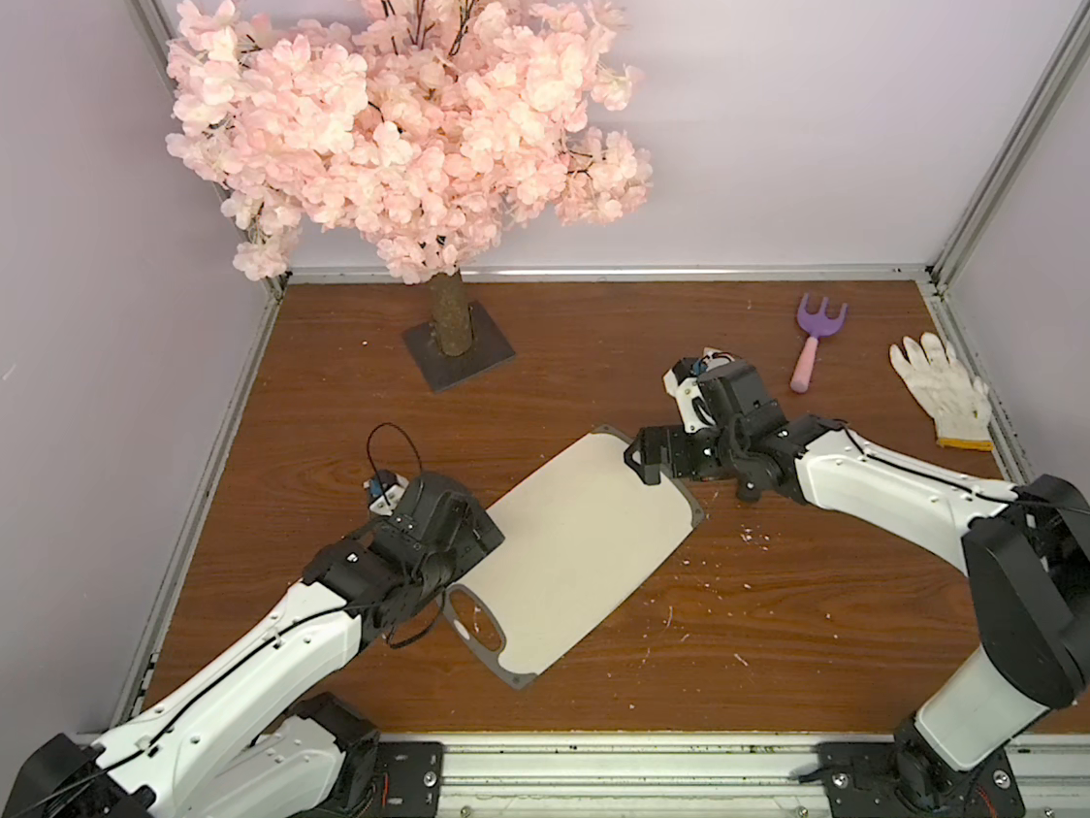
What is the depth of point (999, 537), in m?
0.467
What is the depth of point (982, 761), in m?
0.615
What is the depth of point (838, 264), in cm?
127.8
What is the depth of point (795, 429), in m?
0.685
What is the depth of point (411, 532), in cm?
63.6
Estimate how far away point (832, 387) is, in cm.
108.1
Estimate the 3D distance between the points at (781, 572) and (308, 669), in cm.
60.4
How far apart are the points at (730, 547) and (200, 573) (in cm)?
69.6
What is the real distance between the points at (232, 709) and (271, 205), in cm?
49.2
